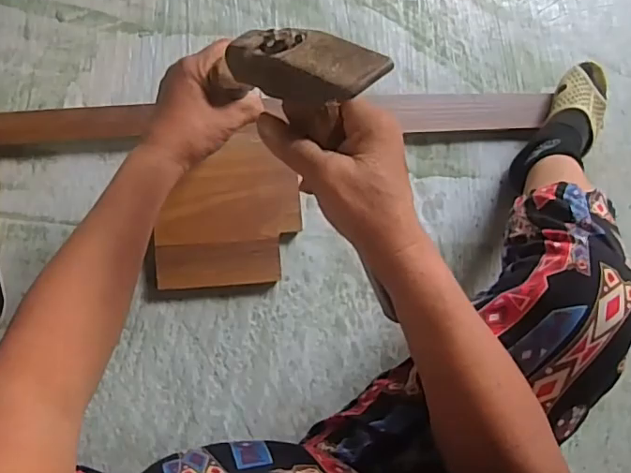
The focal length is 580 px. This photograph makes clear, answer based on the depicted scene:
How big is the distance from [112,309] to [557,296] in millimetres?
318

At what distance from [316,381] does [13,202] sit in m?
0.413

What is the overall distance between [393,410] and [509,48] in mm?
594

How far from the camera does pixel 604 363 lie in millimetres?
386

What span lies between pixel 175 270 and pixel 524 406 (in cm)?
40.9

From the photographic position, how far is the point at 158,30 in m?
0.664

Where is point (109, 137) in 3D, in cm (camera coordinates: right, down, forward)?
(-23.7, -11.3, 63.0)

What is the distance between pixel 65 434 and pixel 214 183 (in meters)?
0.374

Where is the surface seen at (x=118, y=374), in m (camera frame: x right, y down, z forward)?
(-0.217, 0.162, 0.618)

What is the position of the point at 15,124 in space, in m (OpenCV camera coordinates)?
(-0.336, -0.122, 0.577)

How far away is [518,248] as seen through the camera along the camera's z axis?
510 mm

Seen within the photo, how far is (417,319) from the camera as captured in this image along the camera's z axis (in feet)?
1.149

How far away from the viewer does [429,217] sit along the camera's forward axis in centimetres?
73.5

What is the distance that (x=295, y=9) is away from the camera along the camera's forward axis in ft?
2.346

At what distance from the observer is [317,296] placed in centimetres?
68.6

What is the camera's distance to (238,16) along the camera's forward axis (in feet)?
2.268

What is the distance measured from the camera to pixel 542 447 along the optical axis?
337 millimetres
